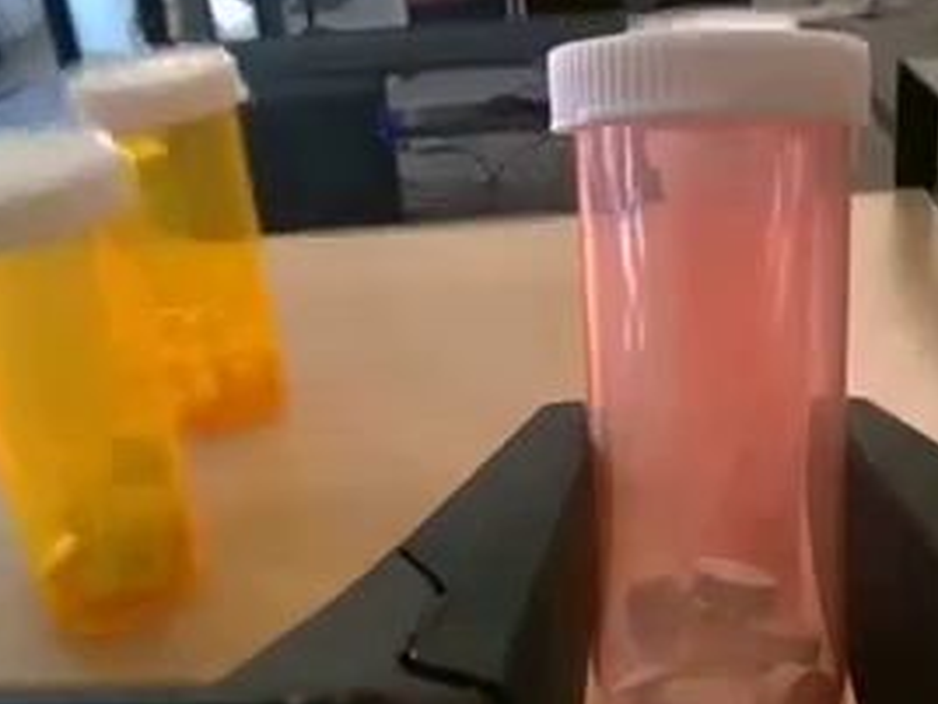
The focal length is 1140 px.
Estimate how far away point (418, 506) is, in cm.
17.7
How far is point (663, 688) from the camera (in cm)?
9.2
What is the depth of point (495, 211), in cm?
307.6
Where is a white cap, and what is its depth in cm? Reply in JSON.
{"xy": [33, 183], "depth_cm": 13.5}
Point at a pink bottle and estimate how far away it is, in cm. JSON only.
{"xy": [708, 106], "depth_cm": 8.8}
